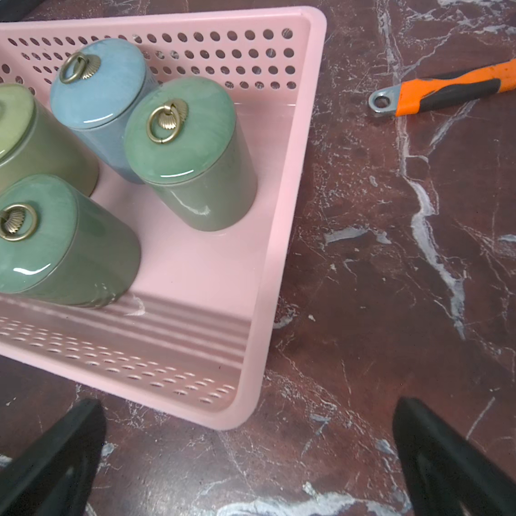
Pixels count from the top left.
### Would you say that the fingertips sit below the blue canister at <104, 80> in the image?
Yes.

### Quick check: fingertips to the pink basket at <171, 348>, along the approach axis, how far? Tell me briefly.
Approx. 0.120 m.

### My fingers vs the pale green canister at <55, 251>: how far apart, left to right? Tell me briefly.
Around 0.122 m left.

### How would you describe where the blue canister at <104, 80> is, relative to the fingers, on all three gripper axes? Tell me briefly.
Roughly 0.105 m left, 0.084 m up and 0.183 m forward.

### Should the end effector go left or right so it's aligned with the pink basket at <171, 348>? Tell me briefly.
From what I can see, left.

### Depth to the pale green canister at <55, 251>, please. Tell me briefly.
Estimated at 0.193 m.

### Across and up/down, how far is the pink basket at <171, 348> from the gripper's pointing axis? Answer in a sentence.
To center the pink basket at <171, 348> on the tool axis, the gripper moves 0.062 m left and 0.095 m down.

